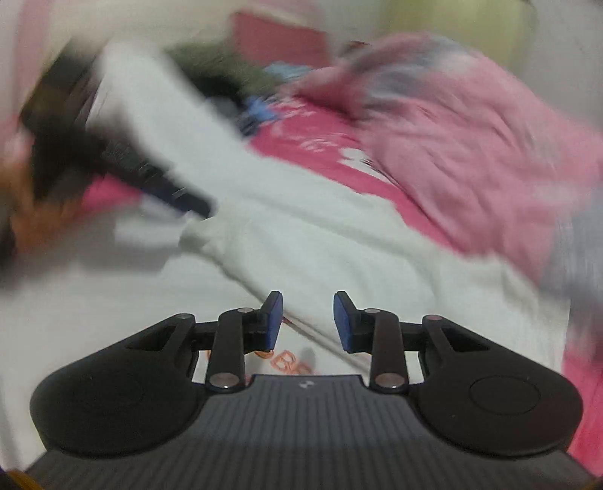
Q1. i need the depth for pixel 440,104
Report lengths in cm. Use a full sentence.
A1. In camera coordinates, pixel 440,104 has a depth of 56.9 cm.

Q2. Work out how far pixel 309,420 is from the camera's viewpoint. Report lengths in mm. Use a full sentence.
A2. Pixel 309,420 sits 45 mm from the camera.

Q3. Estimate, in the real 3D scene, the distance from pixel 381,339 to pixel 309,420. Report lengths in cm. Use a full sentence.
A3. A string stretched from pixel 381,339 to pixel 309,420 would measure 3.8 cm.

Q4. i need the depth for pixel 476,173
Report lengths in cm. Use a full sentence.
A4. The range from the camera to pixel 476,173 is 40.0 cm.

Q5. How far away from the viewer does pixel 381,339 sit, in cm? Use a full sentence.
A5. The camera sees pixel 381,339 at a depth of 7.6 cm.

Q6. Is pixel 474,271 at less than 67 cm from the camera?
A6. yes

